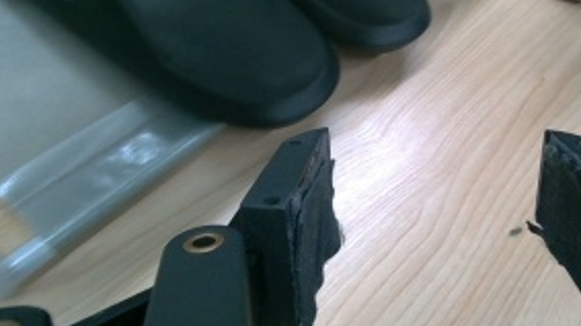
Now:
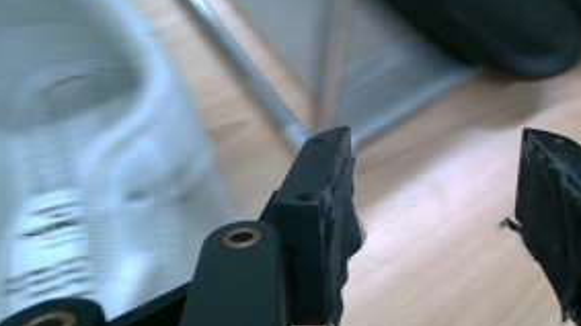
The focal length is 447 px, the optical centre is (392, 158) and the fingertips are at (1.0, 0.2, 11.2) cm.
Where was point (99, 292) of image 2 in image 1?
out of view
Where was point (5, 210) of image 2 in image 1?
out of view
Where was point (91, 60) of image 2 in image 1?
out of view
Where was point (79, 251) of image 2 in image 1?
out of view
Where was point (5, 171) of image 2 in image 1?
out of view
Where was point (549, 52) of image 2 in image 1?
[299, 90]
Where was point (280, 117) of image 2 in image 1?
out of view
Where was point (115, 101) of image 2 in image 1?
out of view
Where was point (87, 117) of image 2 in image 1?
out of view
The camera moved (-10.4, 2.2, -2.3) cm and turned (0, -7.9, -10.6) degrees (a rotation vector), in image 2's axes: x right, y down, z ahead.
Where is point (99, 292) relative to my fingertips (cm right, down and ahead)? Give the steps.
In image 1: out of view, so can't triangulate
Estimated depth: about 13.5 cm
Right of the camera = (x - centre x) * depth / focal length = (99 - 392) * 13.5 / 447 = -8.8 cm
Down from the camera = (y - centre y) * depth / focal length = (292 - 158) * 13.5 / 447 = 4.0 cm
Offset = (right, down, depth) - fingertips = (-8.8, 4.0, 13.5) - (1.0, 0.2, 11.2) = (-9.8, 3.8, 2.3) cm
Would closing now pinch that exact spot? no
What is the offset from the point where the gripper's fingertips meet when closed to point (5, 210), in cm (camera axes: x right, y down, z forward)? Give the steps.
In image 1: out of view, so can't triangulate
Estimated depth: about 18.0 cm
Right of the camera: about -15.8 cm
Down from the camera: about 2.1 cm
Offset = (right, down, depth) - fingertips = (-15.8, 2.1, 18.0) - (1.0, 0.2, 11.2) = (-16.8, 1.9, 6.8) cm
Would closing now pinch that exact spot? no
